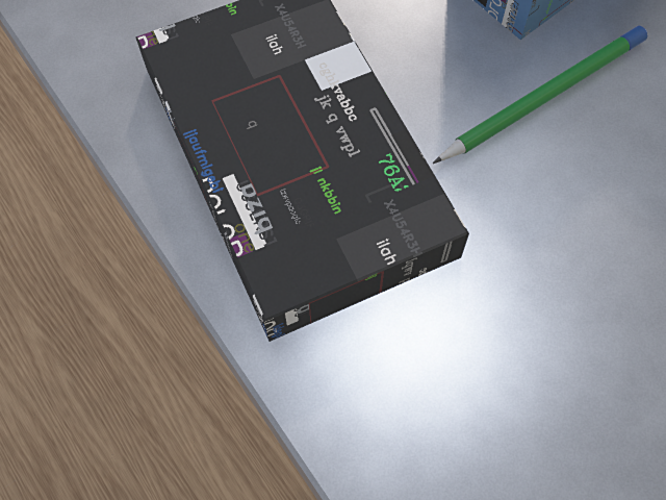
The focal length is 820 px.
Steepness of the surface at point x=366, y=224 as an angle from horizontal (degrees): 0°
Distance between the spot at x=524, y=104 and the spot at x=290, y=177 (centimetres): 11.1 cm
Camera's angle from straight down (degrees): 25°
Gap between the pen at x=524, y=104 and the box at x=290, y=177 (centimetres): 0.9 cm
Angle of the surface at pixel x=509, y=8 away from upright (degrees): 0°
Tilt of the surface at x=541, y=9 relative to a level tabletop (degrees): 90°
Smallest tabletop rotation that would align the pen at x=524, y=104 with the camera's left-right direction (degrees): 35°
